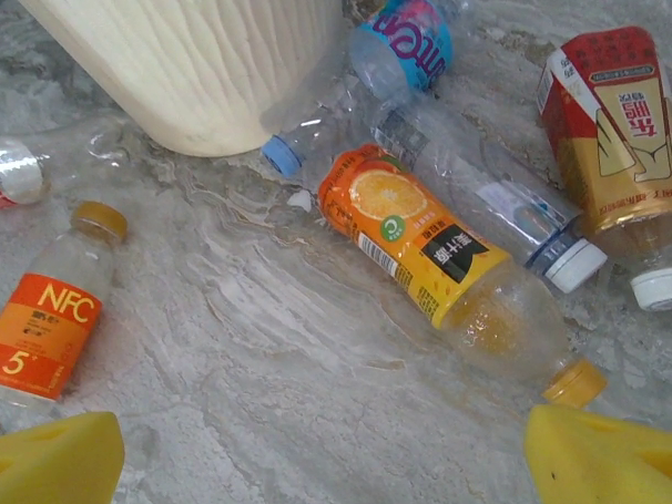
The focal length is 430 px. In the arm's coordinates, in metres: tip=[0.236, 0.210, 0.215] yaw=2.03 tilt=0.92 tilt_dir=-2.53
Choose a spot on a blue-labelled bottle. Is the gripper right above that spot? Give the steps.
Blue-labelled bottle: at (406, 39)
Where the gripper would land: (387, 460)
Error right in the picture ≈ 0.043 m
Error up in the picture ≈ 0.275 m
Picture right, in the arm's axes = (cos(yaw), sin(yaw)) = (cos(2.03), sin(2.03)) = (-0.443, 0.896)
Picture up, in the arm's axes = (-sin(yaw), cos(yaw)) = (-0.896, -0.443)
Move = error right · picture right + error up · picture up = 0.043 · (-0.443, 0.896) + 0.275 · (-0.896, -0.443) = (-0.265, -0.083) m
Goal = tip + move = (0.236, 0.210) + (-0.265, -0.083) = (-0.029, 0.127) m
Distance to move = √((-0.265)² + (-0.083)²) = 0.278 m
Lined up (within 0.02 m)? 0.278 ≥ 0.02, so no
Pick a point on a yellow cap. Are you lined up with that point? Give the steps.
Yellow cap: at (576, 383)
Where the gripper would land: (387, 460)
Error right in the picture ≈ 0.103 m
Error up in the picture ≈ 0.033 m
Picture right, in the arm's axes = (cos(yaw), sin(yaw)) = (cos(2.03), sin(2.03)) = (-0.443, 0.896)
Picture up, in the arm's axes = (-sin(yaw), cos(yaw)) = (-0.896, -0.443)
Move = error right · picture right + error up · picture up = 0.103 · (-0.443, 0.896) + 0.033 · (-0.896, -0.443) = (-0.075, 0.078) m
Goal = tip + move = (0.236, 0.210) + (-0.075, 0.078) = (0.161, 0.288) m
Distance to move = √((-0.075)² + 0.078²) = 0.108 m
Lined up (within 0.02 m)? 0.108 ≥ 0.02, so no
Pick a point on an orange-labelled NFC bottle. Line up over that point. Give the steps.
Orange-labelled NFC bottle: at (40, 327)
Where the gripper would land: (387, 460)
Error right in the picture ≈ -0.222 m
Error up in the picture ≈ 0.086 m
Picture right, in the arm's axes = (cos(yaw), sin(yaw)) = (cos(2.03), sin(2.03)) = (-0.443, 0.896)
Picture up, in the arm's axes = (-sin(yaw), cos(yaw)) = (-0.896, -0.443)
Move = error right · picture right + error up · picture up = -0.222 · (-0.443, 0.896) + 0.086 · (-0.896, -0.443) = (0.021, -0.237) m
Goal = tip + move = (0.236, 0.210) + (0.021, -0.237) = (0.257, -0.027) m
Distance to move = √(0.021² + (-0.237)²) = 0.238 m
Already lined up (within 0.02 m)? 0.238 ≥ 0.02, so no
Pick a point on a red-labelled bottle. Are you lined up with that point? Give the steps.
Red-labelled bottle: at (606, 122)
Where the gripper would land: (387, 460)
Error right in the picture ≈ 0.152 m
Error up in the picture ≈ 0.180 m
Picture right, in the arm's axes = (cos(yaw), sin(yaw)) = (cos(2.03), sin(2.03)) = (-0.443, 0.896)
Picture up, in the arm's axes = (-sin(yaw), cos(yaw)) = (-0.896, -0.443)
Move = error right · picture right + error up · picture up = 0.152 · (-0.443, 0.896) + 0.180 · (-0.896, -0.443) = (-0.229, 0.056) m
Goal = tip + move = (0.236, 0.210) + (-0.229, 0.056) = (0.007, 0.266) m
Distance to move = √((-0.229)² + 0.056²) = 0.236 m
Lined up (within 0.02 m)? 0.236 ≥ 0.02, so no
